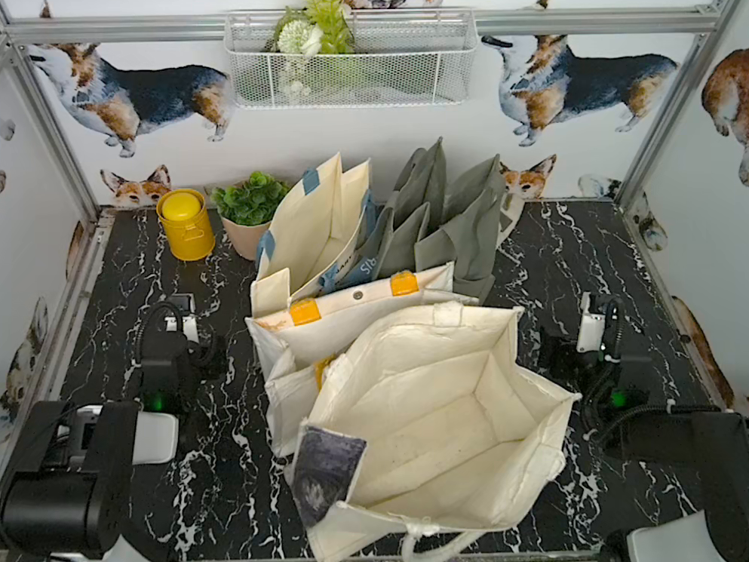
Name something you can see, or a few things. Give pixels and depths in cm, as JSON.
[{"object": "cream canvas bag with photo", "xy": [434, 430], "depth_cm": 91.0}, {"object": "small potted green plant", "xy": [246, 207], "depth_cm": 104.6}, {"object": "cream bag with blue print", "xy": [323, 225], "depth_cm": 109.4}, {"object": "fern and white flower", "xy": [326, 27], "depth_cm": 83.6}, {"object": "white wire mesh basket", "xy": [295, 59], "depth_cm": 85.6}, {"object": "yellow cylindrical canister", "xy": [183, 212], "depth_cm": 107.0}]
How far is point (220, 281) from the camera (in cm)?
111.7
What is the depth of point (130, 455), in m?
0.520
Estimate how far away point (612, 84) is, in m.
1.070
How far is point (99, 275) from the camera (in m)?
1.130
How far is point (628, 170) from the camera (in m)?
1.221
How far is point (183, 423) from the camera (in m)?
0.725
